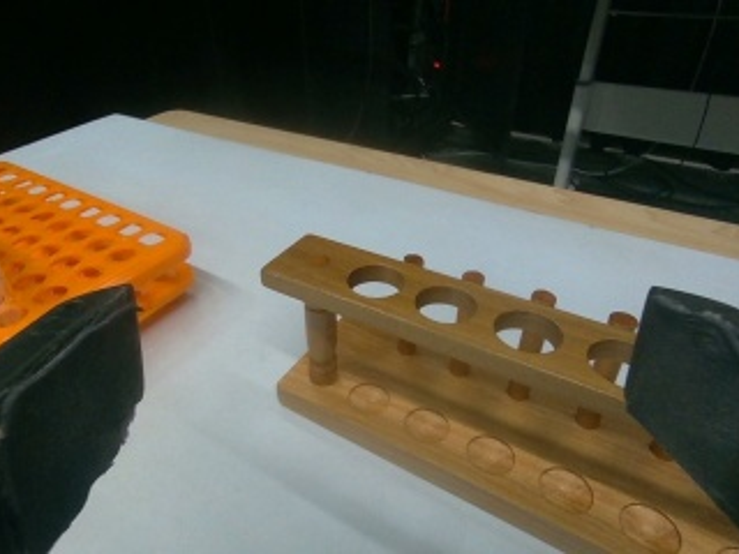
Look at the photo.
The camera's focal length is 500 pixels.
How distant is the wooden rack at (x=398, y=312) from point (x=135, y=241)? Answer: 19.4cm.
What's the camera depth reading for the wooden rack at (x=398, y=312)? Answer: 18.4cm.
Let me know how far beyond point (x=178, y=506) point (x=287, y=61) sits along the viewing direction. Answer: 137.1cm.
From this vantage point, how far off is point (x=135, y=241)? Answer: 29.7cm.
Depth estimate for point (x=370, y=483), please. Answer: 22.1cm.
